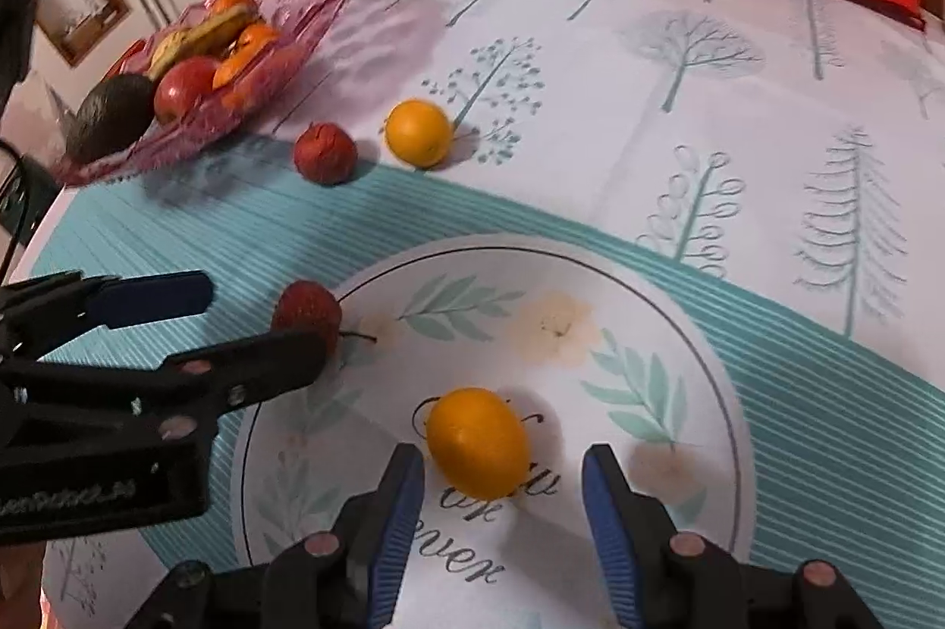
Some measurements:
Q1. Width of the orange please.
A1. Close to 3.8 cm.

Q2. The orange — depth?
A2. It's roughly 13.6 cm from the lens.

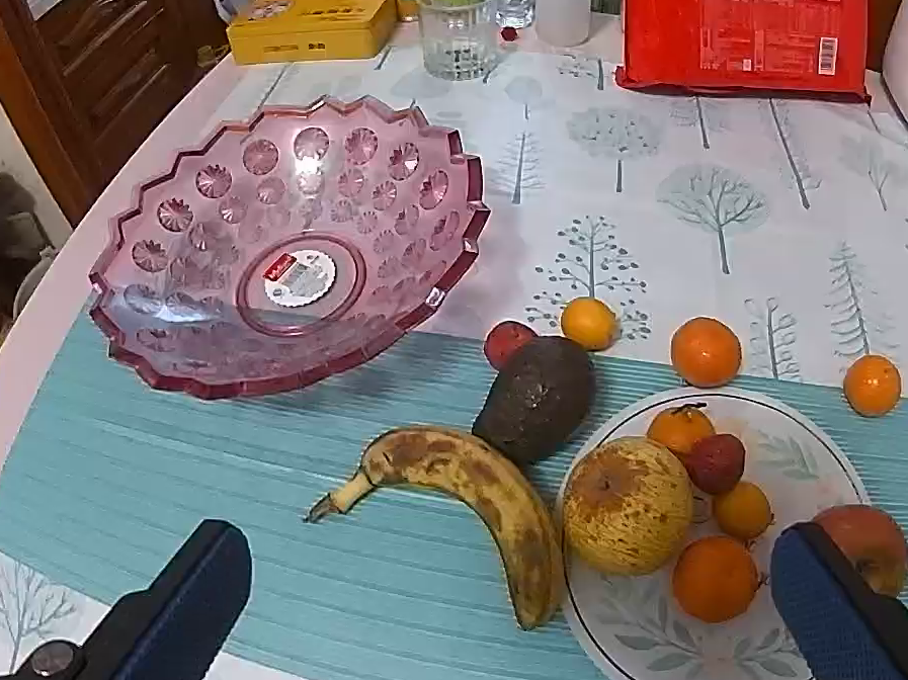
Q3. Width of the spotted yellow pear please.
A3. Close to 6.8 cm.

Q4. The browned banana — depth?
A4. It's roughly 31.2 cm from the lens.

